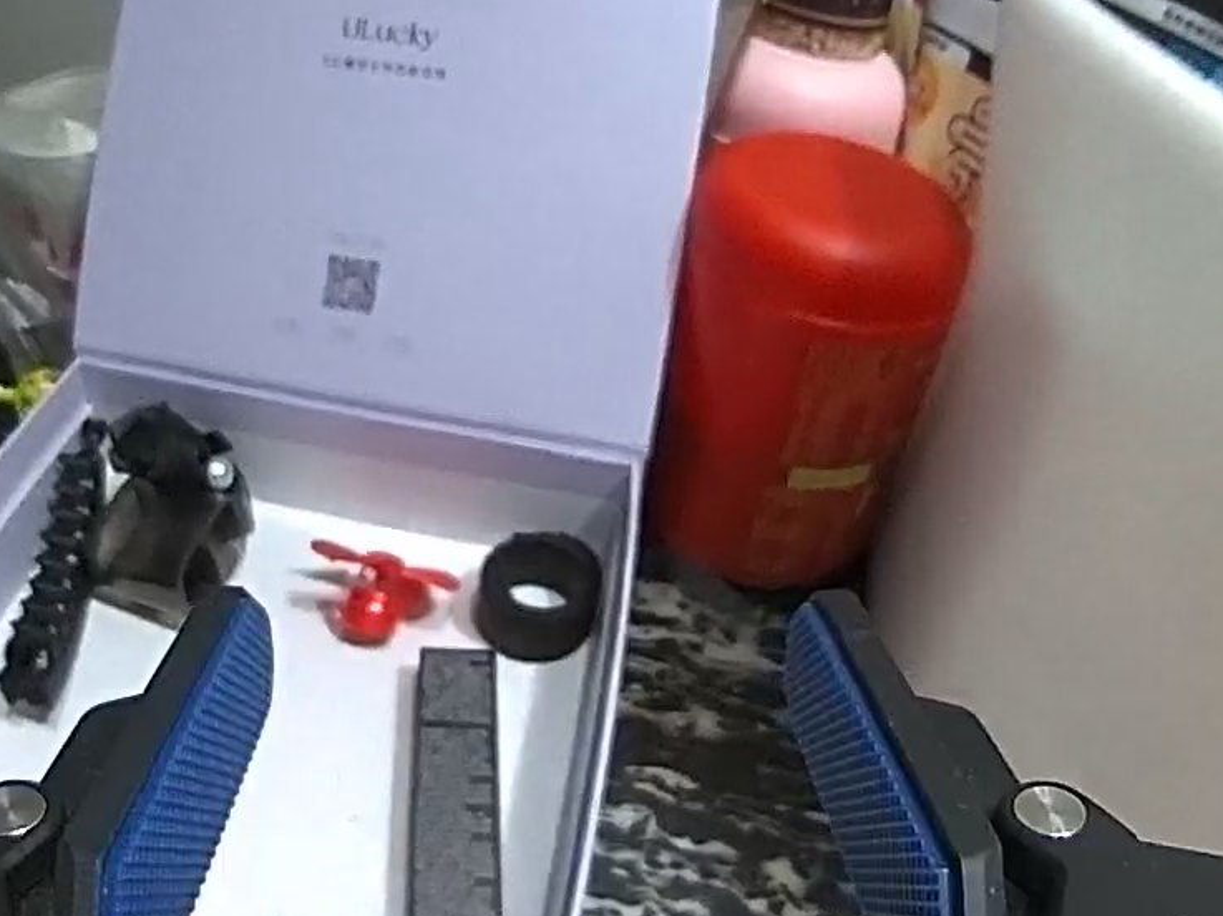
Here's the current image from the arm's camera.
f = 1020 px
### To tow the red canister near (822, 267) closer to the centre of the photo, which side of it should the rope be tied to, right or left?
Left.

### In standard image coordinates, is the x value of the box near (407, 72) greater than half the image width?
No.

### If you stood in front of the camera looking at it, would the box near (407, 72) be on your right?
Yes.

